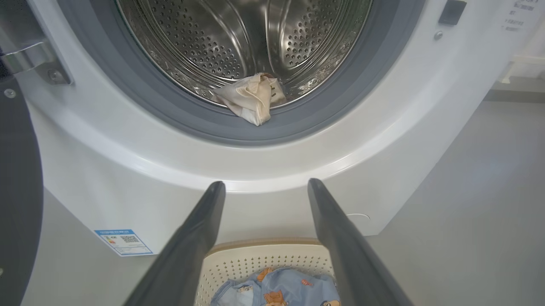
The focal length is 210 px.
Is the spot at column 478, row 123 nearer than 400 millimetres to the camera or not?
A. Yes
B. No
B
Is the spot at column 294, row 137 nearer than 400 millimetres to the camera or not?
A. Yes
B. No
A
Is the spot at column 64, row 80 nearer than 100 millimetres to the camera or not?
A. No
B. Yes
A
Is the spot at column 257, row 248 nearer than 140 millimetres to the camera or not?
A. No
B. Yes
A
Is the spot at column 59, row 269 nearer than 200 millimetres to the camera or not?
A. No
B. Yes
A
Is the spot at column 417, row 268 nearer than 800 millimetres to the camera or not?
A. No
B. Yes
B
